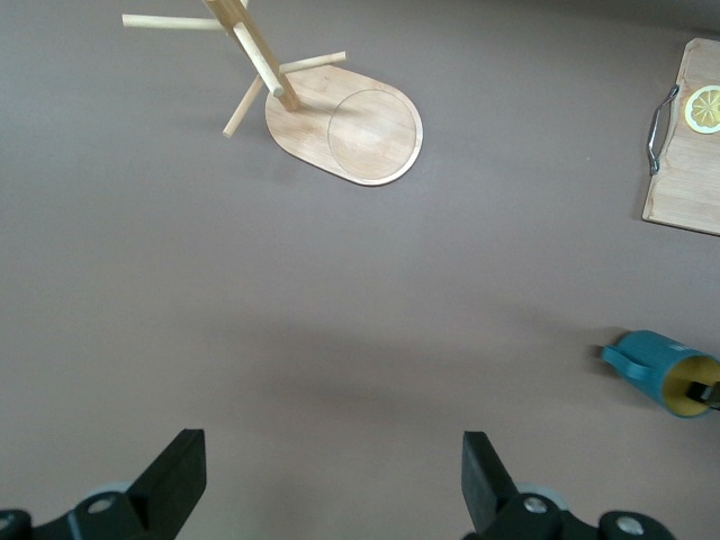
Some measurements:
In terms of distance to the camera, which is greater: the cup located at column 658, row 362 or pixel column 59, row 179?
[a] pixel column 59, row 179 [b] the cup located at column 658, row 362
a
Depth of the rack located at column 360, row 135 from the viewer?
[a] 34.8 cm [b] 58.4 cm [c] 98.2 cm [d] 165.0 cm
b
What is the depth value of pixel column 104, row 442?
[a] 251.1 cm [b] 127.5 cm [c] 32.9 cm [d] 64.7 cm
d
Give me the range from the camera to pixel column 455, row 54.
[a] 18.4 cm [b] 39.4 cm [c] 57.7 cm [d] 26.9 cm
c
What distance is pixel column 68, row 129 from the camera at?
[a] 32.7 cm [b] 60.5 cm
b
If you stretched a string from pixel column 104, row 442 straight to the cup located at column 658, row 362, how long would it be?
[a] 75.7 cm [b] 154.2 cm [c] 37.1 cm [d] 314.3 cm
a
